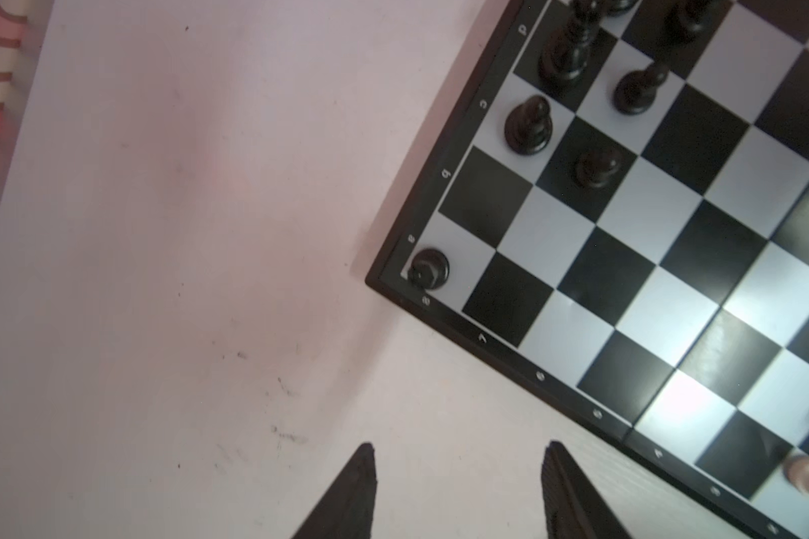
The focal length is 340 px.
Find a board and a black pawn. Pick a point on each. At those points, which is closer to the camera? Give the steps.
Board: at (707, 302), depth ≈ 14.9 cm
Black pawn: at (529, 126), depth ≈ 12.8 cm
Comparison: 12.8 < 14.9
Closer to the camera: black pawn
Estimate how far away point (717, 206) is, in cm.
14.3
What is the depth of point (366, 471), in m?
0.086
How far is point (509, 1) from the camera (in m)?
0.142
